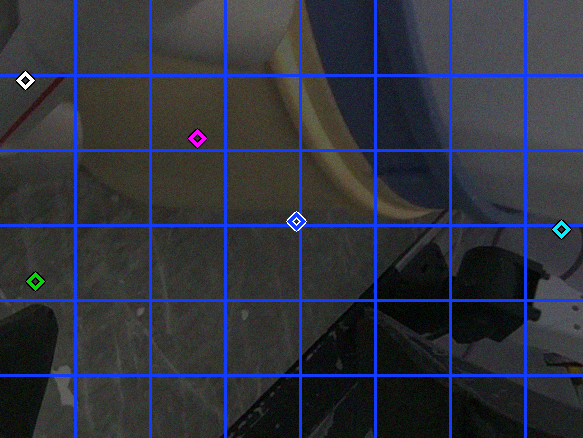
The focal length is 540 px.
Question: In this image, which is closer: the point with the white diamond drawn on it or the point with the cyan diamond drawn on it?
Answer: The point with the white diamond drawn on it

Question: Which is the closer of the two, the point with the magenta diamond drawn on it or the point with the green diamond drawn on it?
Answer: The point with the magenta diamond drawn on it

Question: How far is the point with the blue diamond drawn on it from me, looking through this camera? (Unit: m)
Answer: 0.563 m

